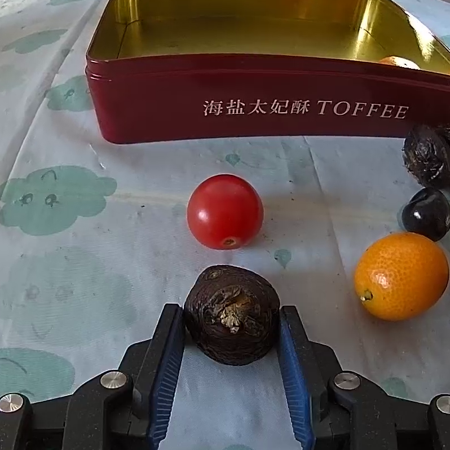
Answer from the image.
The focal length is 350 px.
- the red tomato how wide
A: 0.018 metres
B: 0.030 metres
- B
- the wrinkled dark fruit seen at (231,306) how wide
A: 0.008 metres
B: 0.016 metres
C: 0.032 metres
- C
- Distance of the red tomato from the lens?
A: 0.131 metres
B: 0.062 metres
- A
